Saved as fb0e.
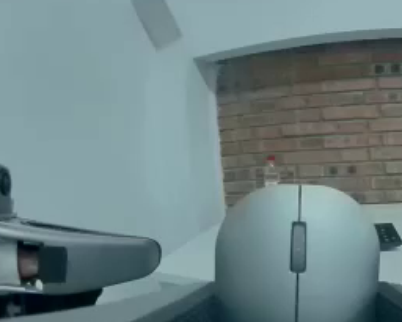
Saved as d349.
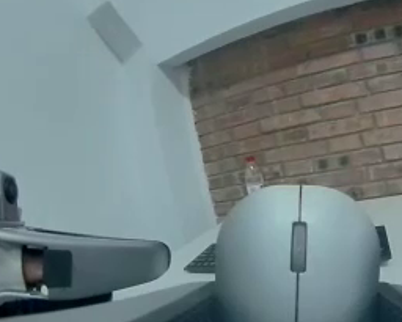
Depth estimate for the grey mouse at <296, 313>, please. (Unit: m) about 0.064 meters
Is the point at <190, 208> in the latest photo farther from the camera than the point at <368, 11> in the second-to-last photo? yes
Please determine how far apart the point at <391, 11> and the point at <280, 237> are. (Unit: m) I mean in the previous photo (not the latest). about 0.948 meters
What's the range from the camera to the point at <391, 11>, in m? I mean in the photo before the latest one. about 0.567 meters
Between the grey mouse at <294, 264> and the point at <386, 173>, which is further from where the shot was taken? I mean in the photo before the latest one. the point at <386, 173>
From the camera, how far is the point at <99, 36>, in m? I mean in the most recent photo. about 0.950 meters
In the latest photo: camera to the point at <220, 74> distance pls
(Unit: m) about 0.978 meters
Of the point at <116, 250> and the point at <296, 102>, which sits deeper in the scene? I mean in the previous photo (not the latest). the point at <296, 102>
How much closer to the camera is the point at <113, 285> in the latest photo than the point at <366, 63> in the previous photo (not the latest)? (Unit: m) 0.614 meters
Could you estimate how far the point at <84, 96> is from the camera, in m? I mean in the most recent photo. about 0.882 meters
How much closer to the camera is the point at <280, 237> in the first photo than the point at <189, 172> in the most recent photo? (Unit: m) 0.938 meters
